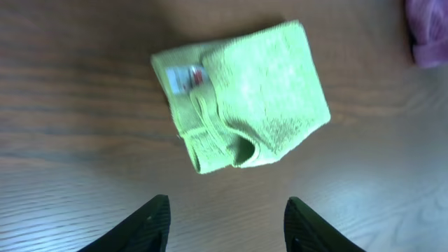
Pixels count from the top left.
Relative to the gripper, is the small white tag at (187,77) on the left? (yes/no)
Yes.
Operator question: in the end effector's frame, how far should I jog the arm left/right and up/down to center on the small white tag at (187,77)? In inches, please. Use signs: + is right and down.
(-1.2, -1.1)
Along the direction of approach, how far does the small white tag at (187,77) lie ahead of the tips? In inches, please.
4.3
